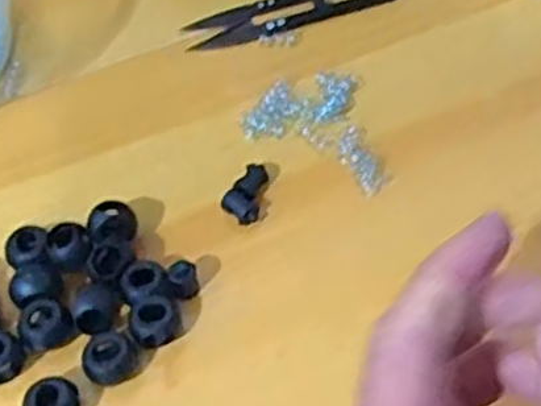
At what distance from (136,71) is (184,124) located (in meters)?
0.039

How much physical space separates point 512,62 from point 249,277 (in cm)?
15.1

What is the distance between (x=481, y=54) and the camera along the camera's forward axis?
360 mm

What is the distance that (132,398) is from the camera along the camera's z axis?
0.280 m

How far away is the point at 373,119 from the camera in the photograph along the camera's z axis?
343mm

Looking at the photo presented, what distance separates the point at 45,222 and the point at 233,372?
9.3cm

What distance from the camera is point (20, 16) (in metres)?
0.389

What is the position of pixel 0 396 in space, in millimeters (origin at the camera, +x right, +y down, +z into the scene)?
(-89, 64, 285)

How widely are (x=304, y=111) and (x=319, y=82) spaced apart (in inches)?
0.68

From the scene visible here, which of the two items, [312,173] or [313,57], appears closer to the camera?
[312,173]

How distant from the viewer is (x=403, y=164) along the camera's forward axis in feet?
1.077

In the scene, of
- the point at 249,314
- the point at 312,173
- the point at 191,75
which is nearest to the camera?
the point at 249,314

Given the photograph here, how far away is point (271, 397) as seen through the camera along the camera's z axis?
0.899 feet

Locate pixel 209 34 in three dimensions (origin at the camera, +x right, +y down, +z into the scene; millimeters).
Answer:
(-27, -75, 376)

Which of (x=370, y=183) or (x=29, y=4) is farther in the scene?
(x=29, y=4)

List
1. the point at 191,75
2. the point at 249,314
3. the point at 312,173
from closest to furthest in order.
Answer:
the point at 249,314 → the point at 312,173 → the point at 191,75

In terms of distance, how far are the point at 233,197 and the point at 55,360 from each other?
85 mm

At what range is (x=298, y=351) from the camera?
11.19 inches

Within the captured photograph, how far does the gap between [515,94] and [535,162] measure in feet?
0.121

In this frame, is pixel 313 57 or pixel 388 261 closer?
pixel 388 261

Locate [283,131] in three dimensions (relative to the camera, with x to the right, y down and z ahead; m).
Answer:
(0.005, -0.029, 0.339)

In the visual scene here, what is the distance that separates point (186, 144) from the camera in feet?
1.114

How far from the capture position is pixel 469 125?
0.338m
